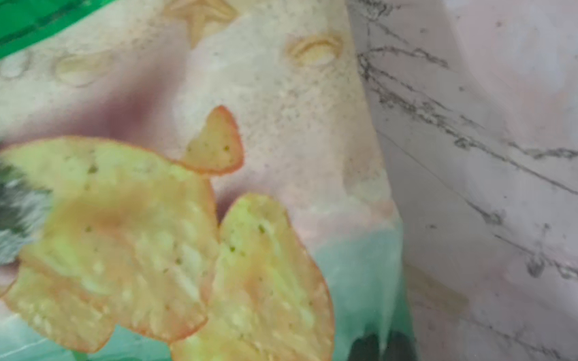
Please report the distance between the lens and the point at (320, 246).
About 11.1 cm.
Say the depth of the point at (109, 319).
About 13.6 cm.
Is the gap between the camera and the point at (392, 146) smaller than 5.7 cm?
No.
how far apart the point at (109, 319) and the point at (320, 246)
About 6.1 cm.
